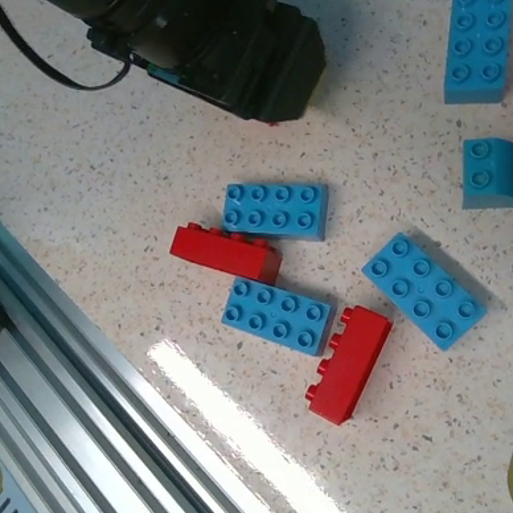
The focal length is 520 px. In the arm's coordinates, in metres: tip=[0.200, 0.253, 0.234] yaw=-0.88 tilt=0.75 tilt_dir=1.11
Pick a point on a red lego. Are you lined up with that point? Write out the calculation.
Red lego: at (344, 372)
Spot straight below the gripper: (388, 399)
Error right in the picture ~ -0.019 m
Error up in the picture ~ 0.016 m
Picture right, in the arm's axes = (cos(yaw), sin(yaw)) = (cos(-0.88), sin(-0.88)) = (0.637, -0.771)
Picture up, in the arm's axes = (-sin(yaw), cos(yaw)) = (0.771, 0.637)
Move = error right * picture right + error up * picture up = -0.019 * (0.637, -0.771) + 0.016 * (0.771, 0.637) = (0.000, 0.025) m
Goal = tip + move = (0.200, 0.253) + (0.000, 0.025) = (0.200, 0.278) m
Distance to move = sqrt(0.000**2 + 0.025**2) = 0.025 m
Lined up (within 0.02 m)? 0.025 >= 0.02, so no
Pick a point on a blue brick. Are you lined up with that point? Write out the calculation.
Blue brick: at (444, 311)
Spot straight below the gripper: (388, 399)
Error right in the picture ~ 0.035 m
Error up in the picture ~ 0.047 m
Picture right, in the arm's axes = (cos(yaw), sin(yaw)) = (cos(-0.88), sin(-0.88)) = (0.637, -0.771)
Picture up, in the arm's axes = (-sin(yaw), cos(yaw)) = (0.771, 0.637)
Move = error right * picture right + error up * picture up = 0.035 * (0.637, -0.771) + 0.047 * (0.771, 0.637) = (0.059, 0.003) m
Goal = tip + move = (0.200, 0.253) + (0.059, 0.003) = (0.259, 0.256) m
Distance to move = sqrt(0.059**2 + 0.003**2) = 0.059 m
Lined up (within 0.02 m)? 0.059 >= 0.02, so no
